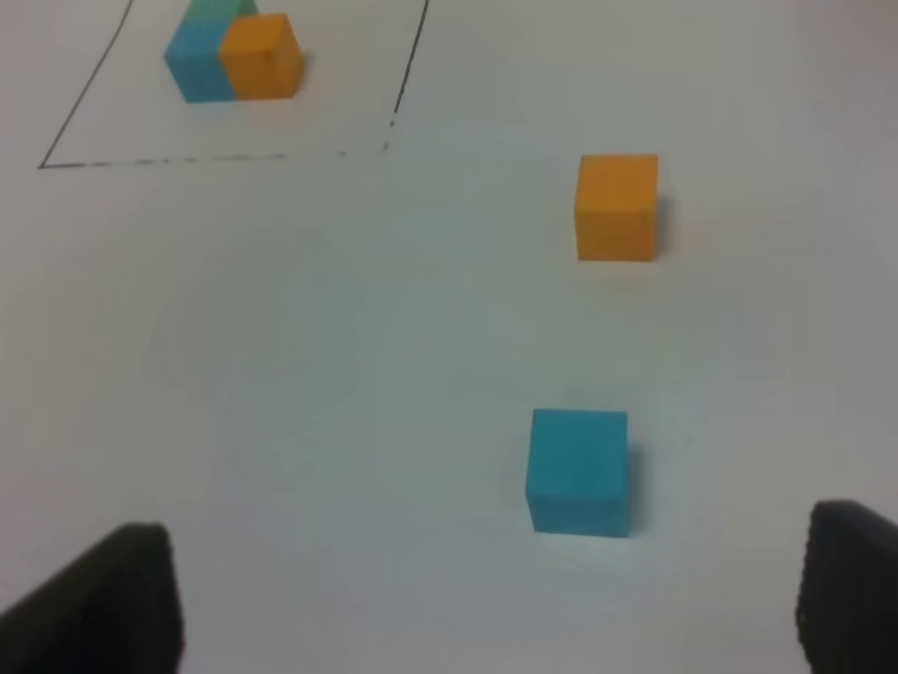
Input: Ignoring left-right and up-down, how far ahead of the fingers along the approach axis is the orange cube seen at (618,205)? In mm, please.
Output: 328 mm from the fingertips.
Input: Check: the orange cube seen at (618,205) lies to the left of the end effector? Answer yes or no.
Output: no
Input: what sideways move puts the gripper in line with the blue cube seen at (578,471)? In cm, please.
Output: My estimate is 5.2 cm to the right.
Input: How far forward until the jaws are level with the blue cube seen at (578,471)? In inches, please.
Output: Roughly 8.1 in.
